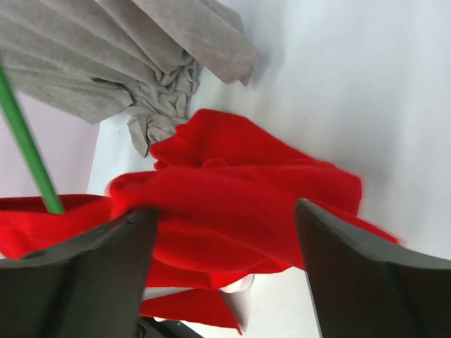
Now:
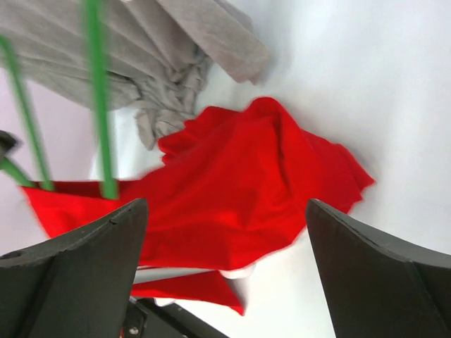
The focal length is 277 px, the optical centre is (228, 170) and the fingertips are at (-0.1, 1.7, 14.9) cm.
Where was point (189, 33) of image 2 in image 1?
[168, 32]
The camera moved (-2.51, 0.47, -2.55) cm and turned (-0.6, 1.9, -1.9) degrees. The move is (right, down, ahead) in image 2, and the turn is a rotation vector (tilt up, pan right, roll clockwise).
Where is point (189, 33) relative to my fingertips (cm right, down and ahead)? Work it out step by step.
Match in image 1: (168, 32)
Lens distortion: small
Without the rotation = (168, 32) rotated by (0.6, -1.9, 1.9) degrees = (163, 25)
Parallax in x = 163 - 189 = -26 px
Pixels from centre = 163 - 228 = -65 px
Depth = (focal length * move right - pixels from centre * move ahead) / parallax = (277 * (-2.51) - (-65) * (-2.55)) / (-26) = (-695.27 - 165.75) / (-26) = -861.02 / (-26) = 33.1 cm
Right of the camera: about -4.7 cm
Down from the camera: about -16.6 cm
Offset = (right, down, depth) - fingertips = (-4.7, -16.6, 33.1) - (-0.1, 1.7, 14.9) = (-4.6, -18.3, 18.2) cm
Between the fingers? no
